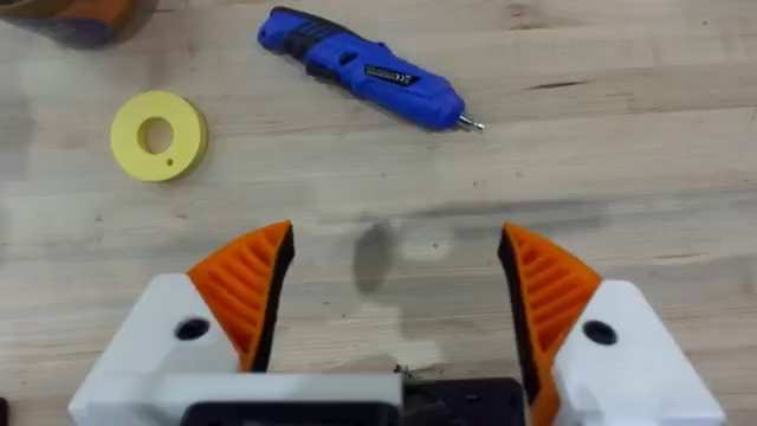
How wide does the screwdriver @ <348, 60> measure?
1) 0.053 meters 2) 0.389 meters 3) 0.200 meters 4) 0.103 meters
Answer:
1
Sanity check: how long is the screwdriver @ <348, 60> really?
1) 0.098 meters 2) 0.046 meters 3) 0.208 meters
Answer:
3
